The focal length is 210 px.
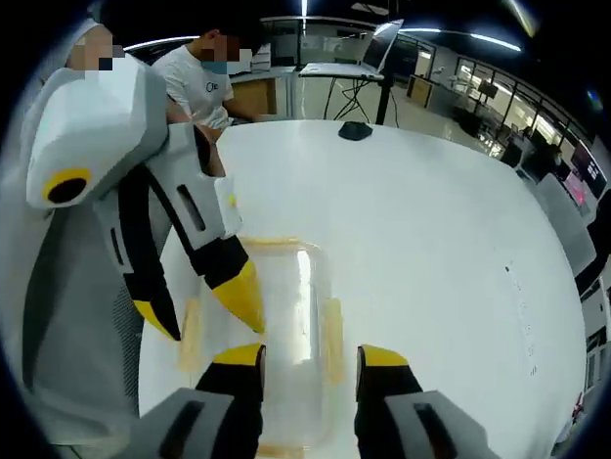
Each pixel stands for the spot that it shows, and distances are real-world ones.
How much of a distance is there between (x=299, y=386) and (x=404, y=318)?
0.14 metres

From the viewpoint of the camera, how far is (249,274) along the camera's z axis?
11.3 centimetres

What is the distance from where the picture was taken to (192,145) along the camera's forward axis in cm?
8.5

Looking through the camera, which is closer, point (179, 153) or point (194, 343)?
point (179, 153)

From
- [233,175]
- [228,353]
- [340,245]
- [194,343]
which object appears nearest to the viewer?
[228,353]

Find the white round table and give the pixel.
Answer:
(433, 251)

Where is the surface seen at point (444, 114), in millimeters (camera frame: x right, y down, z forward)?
(3280, -2826, 3531)

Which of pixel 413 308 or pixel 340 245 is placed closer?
pixel 413 308

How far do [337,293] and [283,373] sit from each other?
0.358 ft

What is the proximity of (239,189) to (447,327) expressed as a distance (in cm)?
38.1

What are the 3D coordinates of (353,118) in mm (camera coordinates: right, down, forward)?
(588, -1390, 2259)

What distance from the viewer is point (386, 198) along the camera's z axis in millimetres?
333

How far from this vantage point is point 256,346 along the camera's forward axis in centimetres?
9.0

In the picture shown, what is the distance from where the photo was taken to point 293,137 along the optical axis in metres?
0.46

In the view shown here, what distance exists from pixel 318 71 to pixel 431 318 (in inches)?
28.69

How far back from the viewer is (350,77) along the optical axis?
1.703 feet

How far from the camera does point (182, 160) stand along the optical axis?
3.34 inches

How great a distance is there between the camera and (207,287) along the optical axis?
227mm
